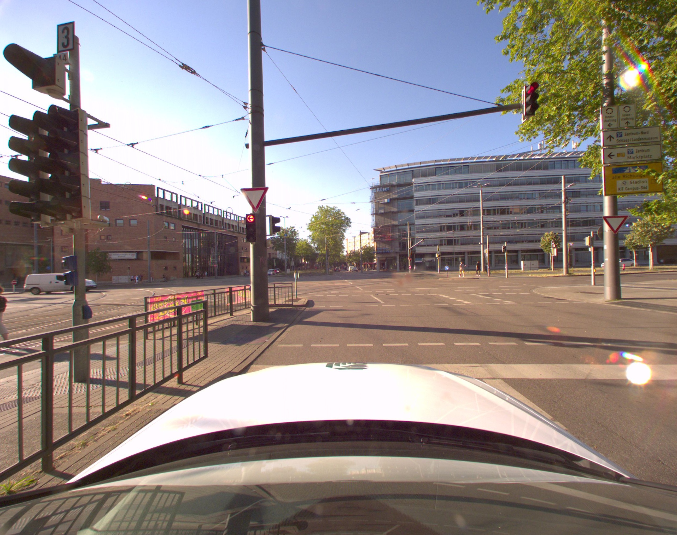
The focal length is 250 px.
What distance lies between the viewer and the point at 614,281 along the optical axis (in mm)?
18475

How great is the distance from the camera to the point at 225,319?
25.6ft

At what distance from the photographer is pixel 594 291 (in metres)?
13.0

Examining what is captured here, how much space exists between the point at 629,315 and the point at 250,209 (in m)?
11.6

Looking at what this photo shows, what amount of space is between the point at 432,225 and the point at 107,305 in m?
57.9

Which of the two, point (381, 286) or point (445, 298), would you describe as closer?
point (445, 298)

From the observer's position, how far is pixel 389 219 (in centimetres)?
6335

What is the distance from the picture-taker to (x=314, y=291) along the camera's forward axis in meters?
17.2

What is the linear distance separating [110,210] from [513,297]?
70.0 meters

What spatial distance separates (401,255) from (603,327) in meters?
62.2

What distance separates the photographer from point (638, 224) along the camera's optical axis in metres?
26.7

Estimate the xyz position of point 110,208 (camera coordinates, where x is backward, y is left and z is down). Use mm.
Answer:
(-52082, 47867, -11744)

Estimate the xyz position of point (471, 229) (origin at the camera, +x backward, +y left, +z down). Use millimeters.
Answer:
(-58339, -29461, -8325)

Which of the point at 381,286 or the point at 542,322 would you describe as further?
the point at 381,286

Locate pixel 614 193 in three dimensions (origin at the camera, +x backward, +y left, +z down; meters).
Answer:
(-10.05, -10.76, -2.85)

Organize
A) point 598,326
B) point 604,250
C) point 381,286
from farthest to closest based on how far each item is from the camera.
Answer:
point 604,250 → point 381,286 → point 598,326

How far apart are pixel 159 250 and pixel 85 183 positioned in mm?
63205

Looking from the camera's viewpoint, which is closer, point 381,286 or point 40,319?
point 40,319

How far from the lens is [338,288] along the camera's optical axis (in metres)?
19.6

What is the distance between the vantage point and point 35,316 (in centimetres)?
1032

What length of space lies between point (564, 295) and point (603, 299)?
1.95 meters

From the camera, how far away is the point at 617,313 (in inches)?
304

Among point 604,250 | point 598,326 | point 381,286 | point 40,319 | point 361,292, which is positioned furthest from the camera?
point 604,250
